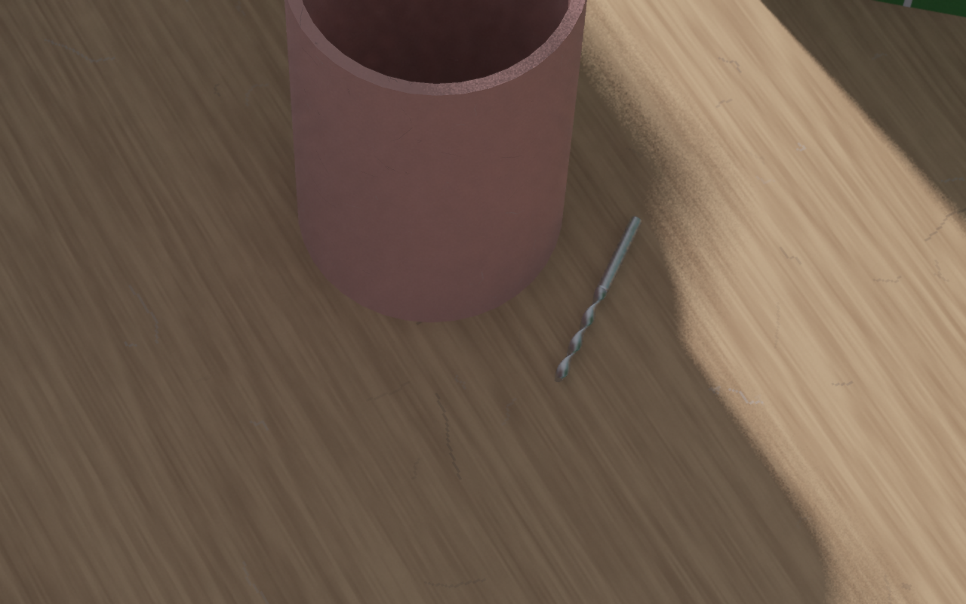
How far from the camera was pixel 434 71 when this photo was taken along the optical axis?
0.67 metres

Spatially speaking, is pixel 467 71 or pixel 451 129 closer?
pixel 451 129

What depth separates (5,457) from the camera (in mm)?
629

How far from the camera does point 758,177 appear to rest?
2.207 ft

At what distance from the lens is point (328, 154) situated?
0.60 m

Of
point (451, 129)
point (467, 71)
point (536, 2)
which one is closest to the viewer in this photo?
point (451, 129)

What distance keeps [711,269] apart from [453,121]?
4.52 inches

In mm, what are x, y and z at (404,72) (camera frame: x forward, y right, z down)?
(666, -20, -58)

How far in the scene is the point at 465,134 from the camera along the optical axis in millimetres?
574

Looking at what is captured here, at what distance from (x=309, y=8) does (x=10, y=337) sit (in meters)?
0.11

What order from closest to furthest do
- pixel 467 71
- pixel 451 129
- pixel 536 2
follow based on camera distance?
pixel 451 129 → pixel 536 2 → pixel 467 71

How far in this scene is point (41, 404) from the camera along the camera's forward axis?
63.6cm

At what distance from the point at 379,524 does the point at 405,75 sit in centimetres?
11.9

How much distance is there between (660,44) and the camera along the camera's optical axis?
27.22 inches

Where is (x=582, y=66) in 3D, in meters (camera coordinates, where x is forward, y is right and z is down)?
(0.687, 0.026, -0.062)

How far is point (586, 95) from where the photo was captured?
683 millimetres

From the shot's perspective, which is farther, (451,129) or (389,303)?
(389,303)

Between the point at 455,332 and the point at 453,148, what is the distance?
0.267 ft

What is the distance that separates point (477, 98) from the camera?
563 mm

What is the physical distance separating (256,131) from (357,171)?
85mm

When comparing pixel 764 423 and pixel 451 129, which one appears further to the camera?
pixel 764 423

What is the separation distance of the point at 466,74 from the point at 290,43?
0.09m

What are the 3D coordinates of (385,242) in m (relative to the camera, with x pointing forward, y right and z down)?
(0.618, -0.023, -0.014)
